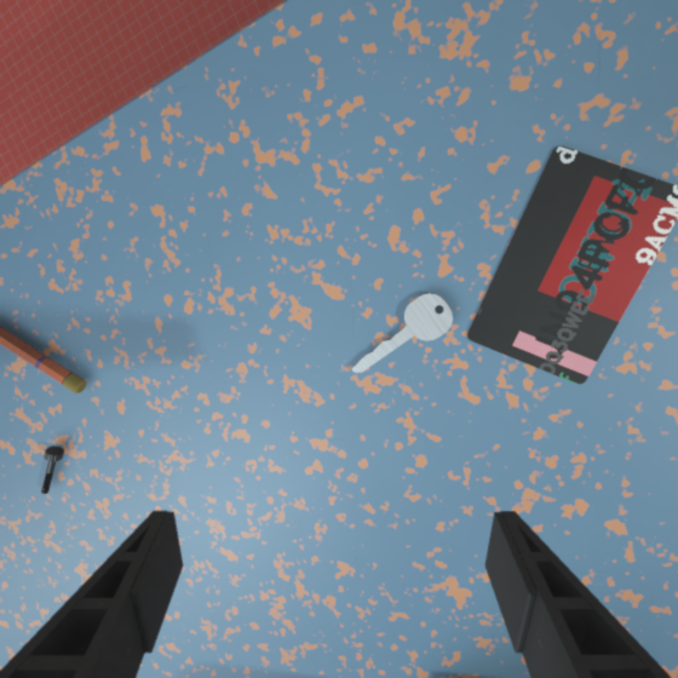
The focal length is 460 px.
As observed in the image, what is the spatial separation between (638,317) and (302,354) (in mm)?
147

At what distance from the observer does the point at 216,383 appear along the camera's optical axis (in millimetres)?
239

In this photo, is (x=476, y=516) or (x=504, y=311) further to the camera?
(x=476, y=516)

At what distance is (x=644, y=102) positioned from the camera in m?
0.17

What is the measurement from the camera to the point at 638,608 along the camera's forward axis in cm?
21.7

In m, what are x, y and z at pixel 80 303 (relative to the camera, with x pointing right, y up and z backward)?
(-0.137, 0.019, -0.246)

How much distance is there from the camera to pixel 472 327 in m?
0.20

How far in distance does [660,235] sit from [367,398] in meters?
0.14

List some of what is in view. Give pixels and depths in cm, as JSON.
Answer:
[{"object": "key", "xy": [415, 325], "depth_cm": 20.7}, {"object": "bolt", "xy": [53, 457], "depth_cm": 26.1}, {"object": "pencil", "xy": [42, 362], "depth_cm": 25.0}, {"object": "card", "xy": [574, 263], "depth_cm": 19.1}]

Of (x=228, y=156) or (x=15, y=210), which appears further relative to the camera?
(x=15, y=210)

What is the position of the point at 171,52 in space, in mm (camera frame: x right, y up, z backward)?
(-346, 591, -954)

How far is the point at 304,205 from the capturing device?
0.688 feet

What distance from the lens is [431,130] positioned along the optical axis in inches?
7.56

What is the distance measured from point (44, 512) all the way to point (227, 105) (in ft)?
0.85

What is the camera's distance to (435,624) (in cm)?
24.1

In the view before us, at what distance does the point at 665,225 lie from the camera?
181 millimetres

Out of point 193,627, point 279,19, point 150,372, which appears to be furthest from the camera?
point 193,627

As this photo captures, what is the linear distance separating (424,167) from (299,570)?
0.21 meters
